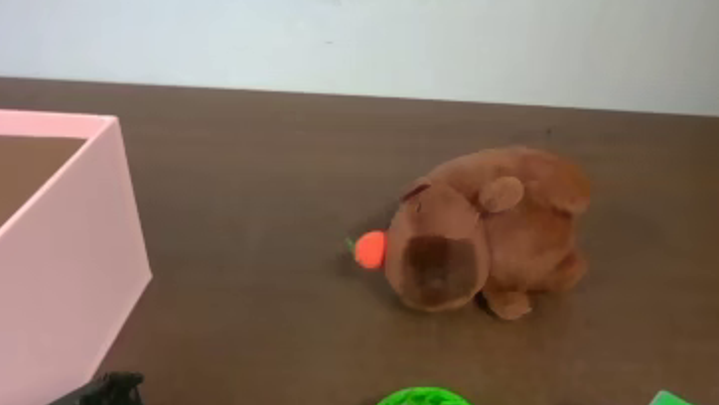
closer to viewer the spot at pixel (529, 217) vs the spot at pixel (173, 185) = the spot at pixel (529, 217)
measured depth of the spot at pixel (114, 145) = 0.346 m
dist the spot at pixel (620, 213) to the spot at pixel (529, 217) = 0.153 m
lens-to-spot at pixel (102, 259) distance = 0.338 m
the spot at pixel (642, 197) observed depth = 0.468 m
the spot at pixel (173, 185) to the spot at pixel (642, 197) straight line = 0.347 m
